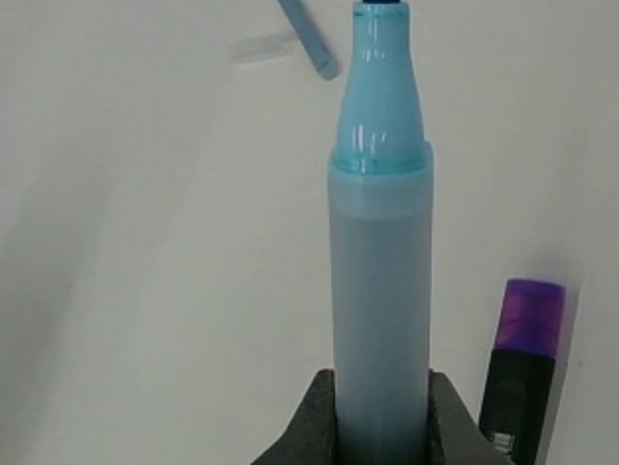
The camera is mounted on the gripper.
**Quick one: depth of the light blue marker at column 381, row 265?**
Around 10.1 cm.

**If you measured straight from pixel column 117, row 64 to the light blue marker at column 381, row 265 with a ruler, what would you get?**
It comes to 48.5 cm.

**Check: pixel column 572, row 263 nearer than 70 cm to camera?**
yes

**Estimate the camera's range to pixel column 618, row 215.**
Close to 32.8 cm.

**How far does the camera sit from pixel column 160, row 304?**
Its depth is about 43.9 cm.

**Can you tell how far pixel column 497, row 101 is from the camera?**
Roughly 38.5 cm.

